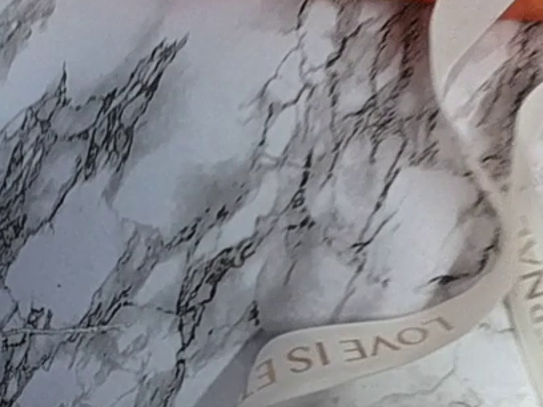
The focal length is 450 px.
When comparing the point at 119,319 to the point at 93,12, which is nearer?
the point at 119,319

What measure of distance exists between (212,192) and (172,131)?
0.099ft

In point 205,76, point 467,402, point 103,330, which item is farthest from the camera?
point 205,76

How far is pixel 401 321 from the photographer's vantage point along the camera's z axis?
0.448 ft

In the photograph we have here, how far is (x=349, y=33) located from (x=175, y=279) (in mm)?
114

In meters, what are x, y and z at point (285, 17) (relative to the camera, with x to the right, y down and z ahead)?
(0.006, -0.076, 0.173)

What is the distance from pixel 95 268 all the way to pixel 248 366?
0.067m

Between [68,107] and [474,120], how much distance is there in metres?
0.162

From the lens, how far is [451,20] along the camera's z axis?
13.8 cm

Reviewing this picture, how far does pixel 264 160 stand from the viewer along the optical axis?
0.158m

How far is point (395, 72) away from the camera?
161mm

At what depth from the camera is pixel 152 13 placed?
184mm

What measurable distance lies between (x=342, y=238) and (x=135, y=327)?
0.256ft

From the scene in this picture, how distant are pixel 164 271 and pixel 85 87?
0.294ft

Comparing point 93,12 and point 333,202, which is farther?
point 93,12

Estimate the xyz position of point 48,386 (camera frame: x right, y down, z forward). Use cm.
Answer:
(-8.5, 6.8, 14.6)

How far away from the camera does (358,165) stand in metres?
0.153

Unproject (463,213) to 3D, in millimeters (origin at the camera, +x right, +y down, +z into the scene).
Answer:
(65, 2, 144)

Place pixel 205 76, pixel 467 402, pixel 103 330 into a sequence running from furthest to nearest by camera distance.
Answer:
pixel 205 76 > pixel 103 330 > pixel 467 402

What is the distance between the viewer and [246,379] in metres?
0.138

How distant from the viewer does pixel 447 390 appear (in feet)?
0.424

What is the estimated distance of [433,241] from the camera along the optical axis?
14.3 cm

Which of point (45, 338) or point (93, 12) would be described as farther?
point (93, 12)
